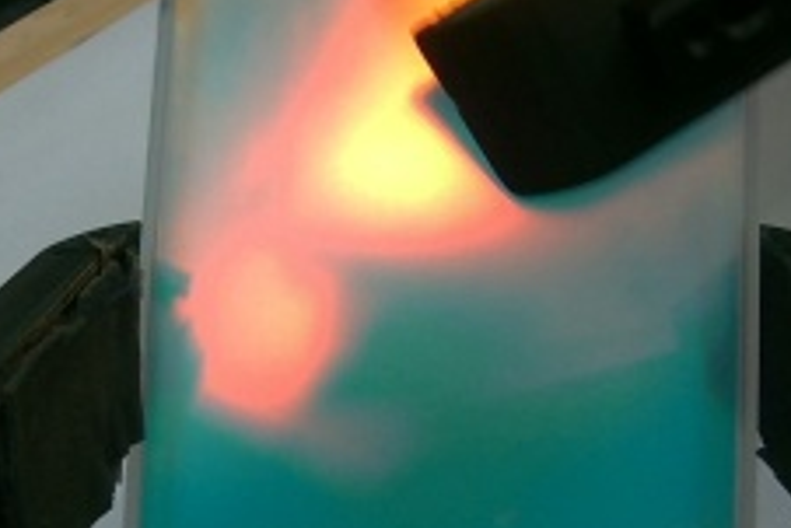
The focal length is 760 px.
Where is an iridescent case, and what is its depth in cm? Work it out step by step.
Pixel: (446, 393)
Edges: (148, 242), (739, 246)
Apparent size = sqrt((739 - 148)**2 + (246 - 242)**2) = 591 px
Actual size ~ 6.4 cm
Depth = focal length * actual size / apparent size = 760 * 6.4 / 591 = 8.2 cm
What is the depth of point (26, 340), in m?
0.068
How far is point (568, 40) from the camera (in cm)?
6.6
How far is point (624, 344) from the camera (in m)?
0.082
